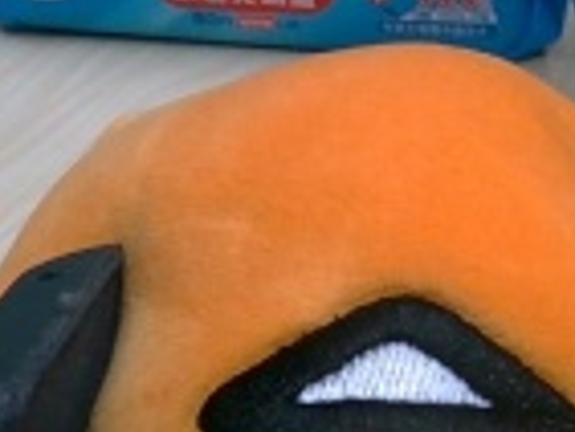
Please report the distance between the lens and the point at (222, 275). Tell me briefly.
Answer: Depth: 83 millimetres.
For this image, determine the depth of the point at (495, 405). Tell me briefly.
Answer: 73 millimetres from the camera.
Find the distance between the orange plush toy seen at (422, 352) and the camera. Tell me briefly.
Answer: 75 millimetres, roughly.
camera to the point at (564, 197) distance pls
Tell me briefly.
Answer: Roughly 83 millimetres.
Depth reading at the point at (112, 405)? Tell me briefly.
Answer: Around 80 millimetres.
